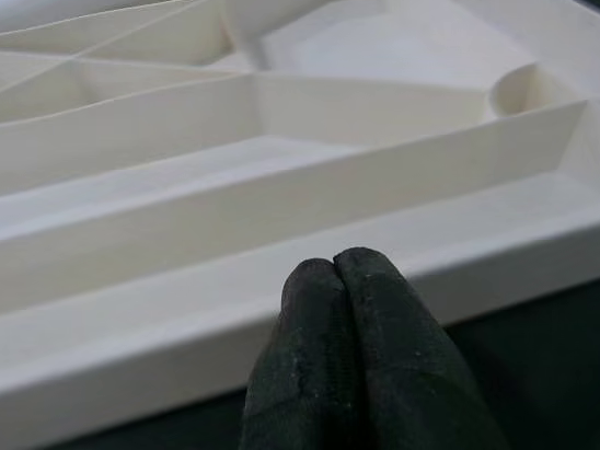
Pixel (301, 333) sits 7 cm from the camera.
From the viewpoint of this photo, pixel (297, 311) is 7 cm away.
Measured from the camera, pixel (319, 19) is 27 cm away.
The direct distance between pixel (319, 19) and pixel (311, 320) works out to 24 cm.
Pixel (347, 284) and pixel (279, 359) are 2 cm apart.
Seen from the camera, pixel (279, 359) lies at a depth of 6 cm.
